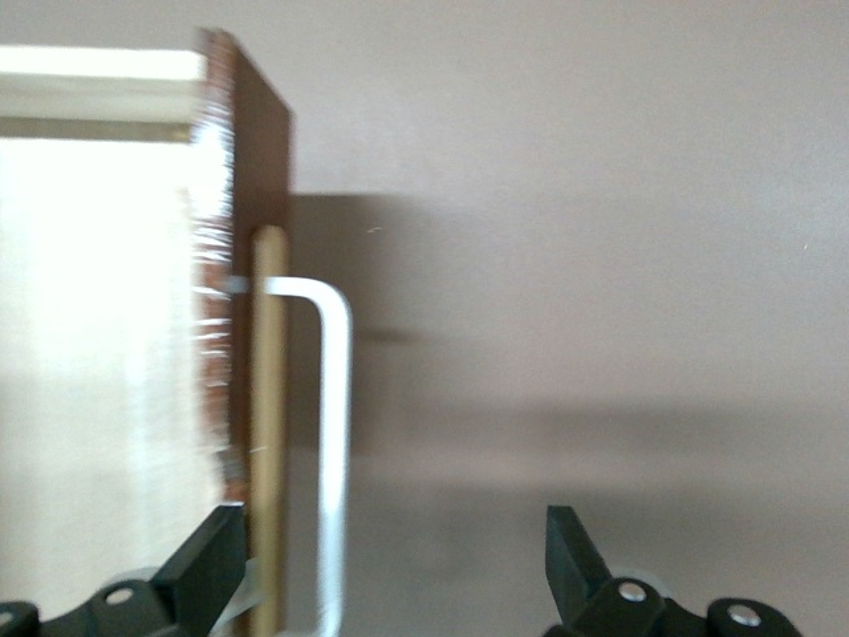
Prompt: Fingertips to the white handle at pixel <334, 311>: how far? (Unit: metres)
Response: 0.089 meters.

